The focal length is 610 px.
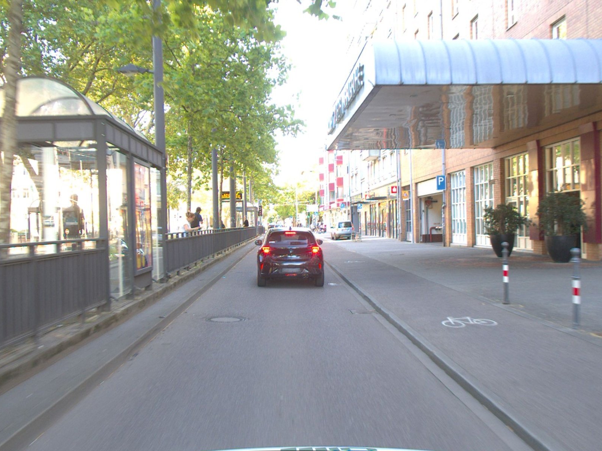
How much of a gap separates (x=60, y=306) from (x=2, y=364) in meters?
1.35

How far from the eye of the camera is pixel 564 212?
18131 millimetres

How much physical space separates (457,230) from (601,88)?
18676mm

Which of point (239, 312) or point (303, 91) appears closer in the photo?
point (239, 312)

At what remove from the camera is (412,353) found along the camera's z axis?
25.2 ft

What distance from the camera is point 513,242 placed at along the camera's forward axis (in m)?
22.1

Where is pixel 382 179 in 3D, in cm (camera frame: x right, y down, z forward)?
(712, -387, 5327)

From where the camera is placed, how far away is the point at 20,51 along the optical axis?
644 centimetres

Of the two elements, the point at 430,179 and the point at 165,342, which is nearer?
the point at 165,342

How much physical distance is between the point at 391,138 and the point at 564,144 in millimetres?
5985

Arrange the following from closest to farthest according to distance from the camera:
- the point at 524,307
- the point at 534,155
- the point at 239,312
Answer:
1. the point at 524,307
2. the point at 239,312
3. the point at 534,155

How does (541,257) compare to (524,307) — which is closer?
(524,307)

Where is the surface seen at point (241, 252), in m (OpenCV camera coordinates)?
(-3.01, 1.31, 30.54)

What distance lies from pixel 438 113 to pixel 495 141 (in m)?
7.42

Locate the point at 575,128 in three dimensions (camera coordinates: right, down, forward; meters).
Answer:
(8.88, -3.00, 19.67)

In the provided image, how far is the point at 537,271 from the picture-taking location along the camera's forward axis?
1678 centimetres

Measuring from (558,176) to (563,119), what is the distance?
121 inches

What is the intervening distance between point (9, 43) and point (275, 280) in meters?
9.11

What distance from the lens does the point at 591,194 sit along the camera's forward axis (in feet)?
61.2

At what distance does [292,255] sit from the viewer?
570 inches

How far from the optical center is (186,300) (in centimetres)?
1184

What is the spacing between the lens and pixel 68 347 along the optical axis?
6.30 m

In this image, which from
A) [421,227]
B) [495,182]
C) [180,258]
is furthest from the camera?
[421,227]
